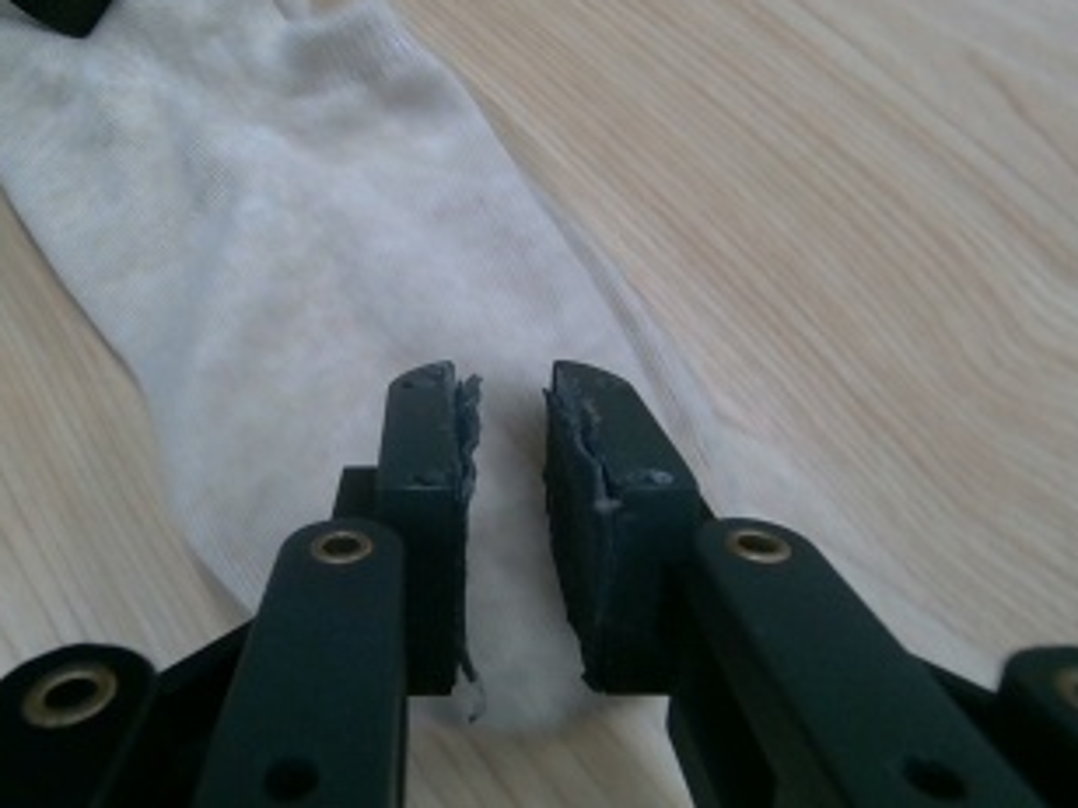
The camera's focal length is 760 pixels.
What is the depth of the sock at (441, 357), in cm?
13.7
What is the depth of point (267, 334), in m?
0.134
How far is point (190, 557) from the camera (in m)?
0.126
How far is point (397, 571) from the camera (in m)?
0.067
